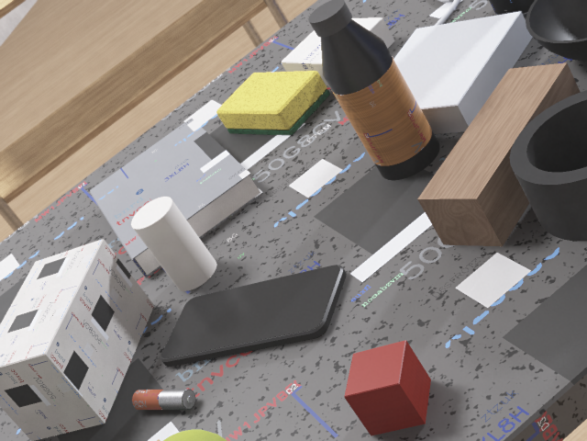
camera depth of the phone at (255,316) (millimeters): 842
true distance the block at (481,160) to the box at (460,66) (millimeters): 174
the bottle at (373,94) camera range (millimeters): 861
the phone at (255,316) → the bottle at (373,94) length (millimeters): 187
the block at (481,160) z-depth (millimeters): 784
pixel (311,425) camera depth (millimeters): 729
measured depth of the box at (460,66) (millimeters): 937
